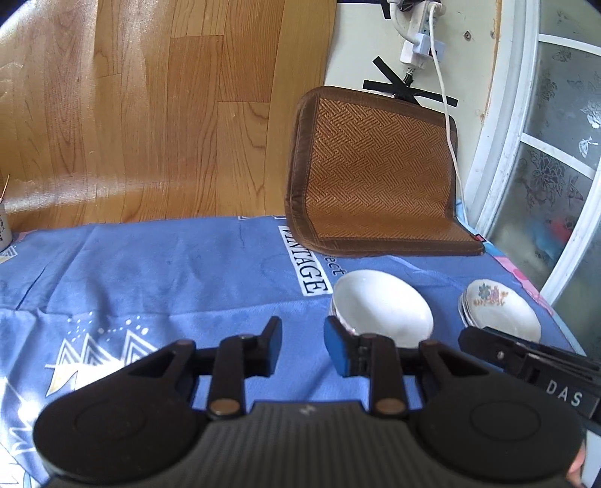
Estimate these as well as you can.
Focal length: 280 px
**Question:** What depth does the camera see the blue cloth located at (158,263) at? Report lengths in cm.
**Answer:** 32.0 cm

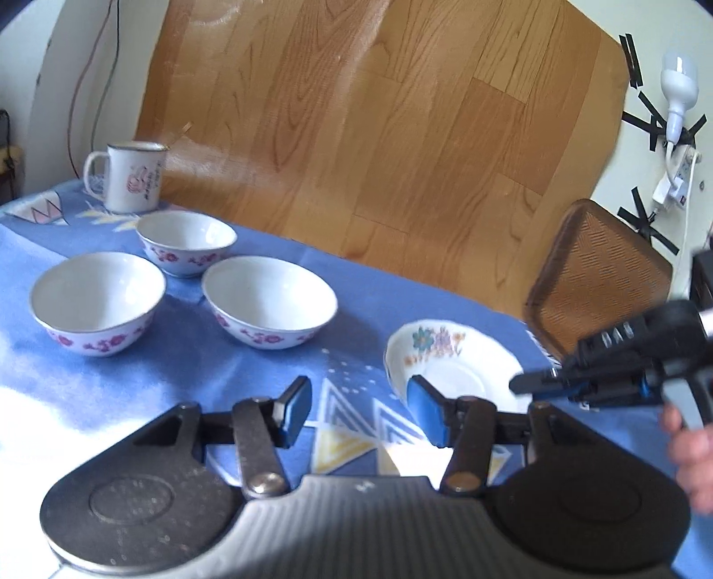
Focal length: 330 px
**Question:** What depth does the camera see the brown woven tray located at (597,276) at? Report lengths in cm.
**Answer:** 46.6 cm

